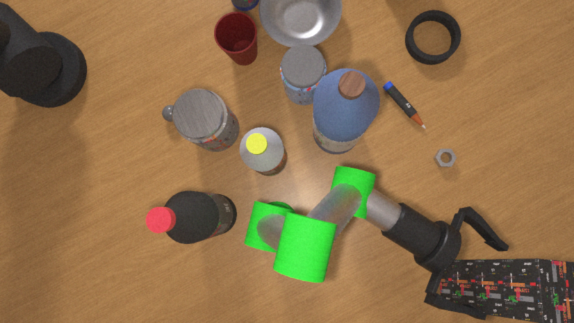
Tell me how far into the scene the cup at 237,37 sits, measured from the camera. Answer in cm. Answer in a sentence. The camera is 79.7 cm from the cup at 237,37.
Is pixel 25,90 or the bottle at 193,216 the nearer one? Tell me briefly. The bottle at 193,216, it seems.
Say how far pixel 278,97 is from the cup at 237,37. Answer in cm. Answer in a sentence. That's roughly 13.8 cm.
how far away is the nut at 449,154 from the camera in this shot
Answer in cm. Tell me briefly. Looks like 75.9 cm.
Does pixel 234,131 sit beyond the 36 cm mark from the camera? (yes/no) yes
